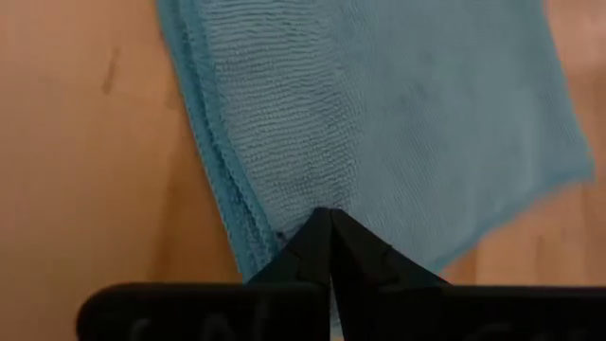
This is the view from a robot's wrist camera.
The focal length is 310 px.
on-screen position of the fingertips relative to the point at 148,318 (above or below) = above
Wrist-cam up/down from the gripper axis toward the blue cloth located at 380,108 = up
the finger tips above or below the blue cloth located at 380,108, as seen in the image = below
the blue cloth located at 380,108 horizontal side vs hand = right
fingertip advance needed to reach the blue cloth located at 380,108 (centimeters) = 1.7
